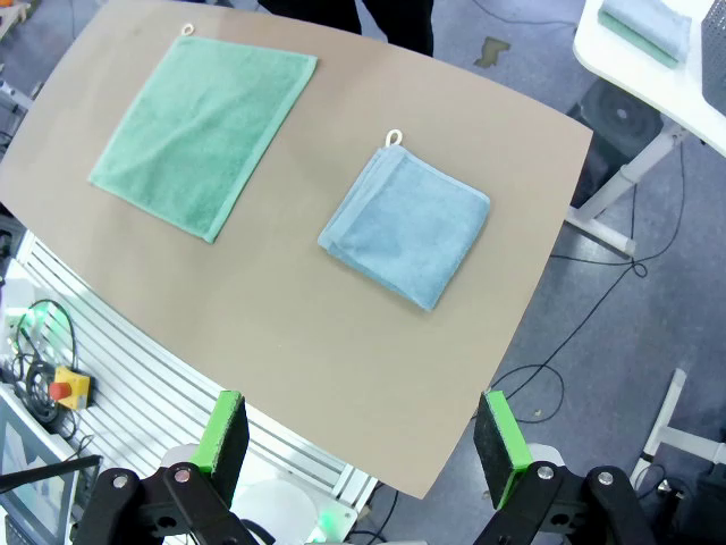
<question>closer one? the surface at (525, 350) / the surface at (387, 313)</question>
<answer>surface at (387, 313)</answer>
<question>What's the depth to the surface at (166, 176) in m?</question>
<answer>0.620</answer>
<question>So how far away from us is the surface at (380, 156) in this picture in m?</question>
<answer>0.557</answer>
